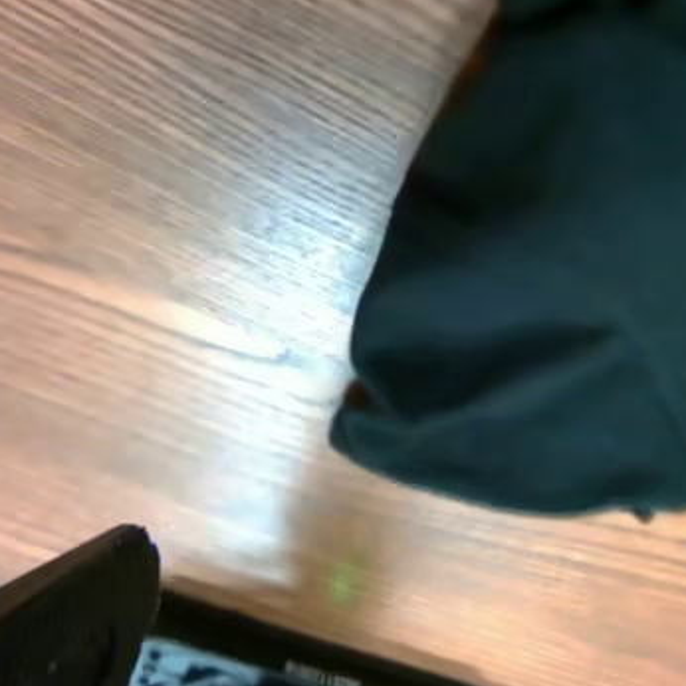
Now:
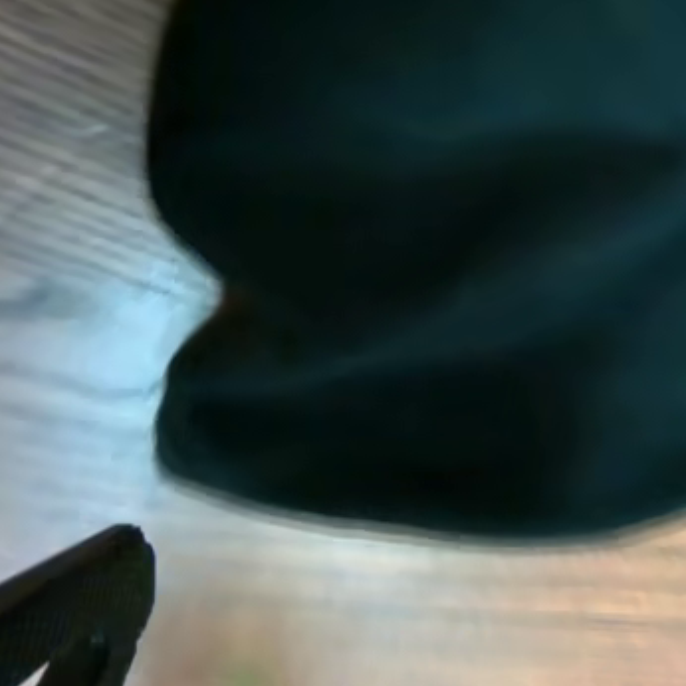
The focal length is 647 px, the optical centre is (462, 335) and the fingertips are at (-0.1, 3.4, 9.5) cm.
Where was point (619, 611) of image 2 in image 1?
[586, 558]
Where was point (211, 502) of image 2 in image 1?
[352, 460]
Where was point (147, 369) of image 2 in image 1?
[331, 392]
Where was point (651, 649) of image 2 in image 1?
[609, 585]
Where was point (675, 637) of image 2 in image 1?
[625, 581]
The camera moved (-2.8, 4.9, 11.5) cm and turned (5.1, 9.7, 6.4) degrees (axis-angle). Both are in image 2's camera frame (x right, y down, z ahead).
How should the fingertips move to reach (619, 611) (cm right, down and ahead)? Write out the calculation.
Same point in image 1: (586, 558)
Lens distortion: small
Without the rotation = (586, 558) rotated by (-5.1, -9.7, -6.4) degrees = (505, 610)
Shift in x = 505 - 619 = -114 px
Pixels from centre = 505 - 462 = 43 px
Depth = (focal length * move right - pixels from centre * move ahead) / shift = (647 * (-2.8) - 43 * 11.5) / (-114) = (-1811.6 - 494.5) / (-114) = -2306.1 / (-114) = 20.2 cm
Right of the camera = (x - centre x) * depth / focal length = (619 - 462) * 20.2 / 647 = 4.9 cm
Down from the camera = (y - centre y) * depth / focal length = (611 - 335) * 20.2 / 647 = 8.6 cm
From the fingertips = (right, down, depth) - fingertips = (4.9, 8.6, 20.2) - (-0.1, 3.4, 9.5) = (5.0, 5.2, 10.7) cm
If I closed now, would that point be between the fingertips? no
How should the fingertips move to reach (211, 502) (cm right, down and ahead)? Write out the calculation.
Same point in image 1: (352, 460)
Lens distortion: small
Without the rotation = (352, 460) rotated by (-5.1, -9.7, -6.4) degrees = (250, 547)
Shift in y = 547 - 502 = 45 px
Pixels from centre = 547 - 335 = 212 px
Depth = (focal length * move down - pixels from centre * move ahead) / shift = (647 * 4.9 - 212 * 11.5) / 45 = (3170.3 - 2438) / 45 = 732.3 / 45 = 16.3 cm
Right of the camera = (x - centre x) * depth / focal length = (211 - 462) * 16.3 / 647 = -6.3 cm
Down from the camera = (y - centre y) * depth / focal length = (502 - 335) * 16.3 / 647 = 4.2 cm
From the fingertips = (right, down, depth) - fingertips = (-6.3, 4.2, 16.3) - (-0.1, 3.4, 9.5) = (-6.2, 0.8, 6.8) cm
If I closed now, would that point be between the fingertips? no
